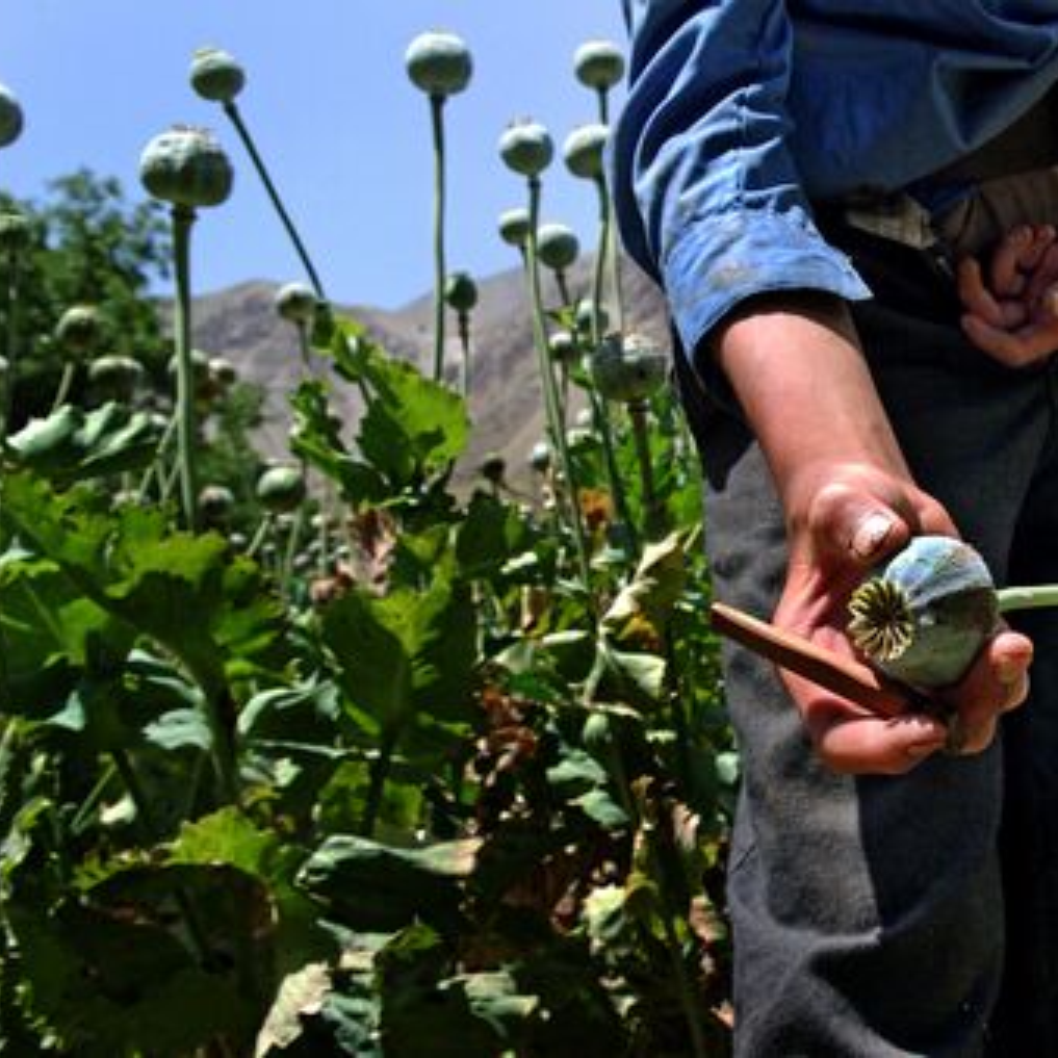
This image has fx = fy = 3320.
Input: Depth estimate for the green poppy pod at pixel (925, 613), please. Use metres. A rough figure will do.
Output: 1.4
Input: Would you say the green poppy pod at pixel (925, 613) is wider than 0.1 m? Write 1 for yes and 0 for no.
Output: 0
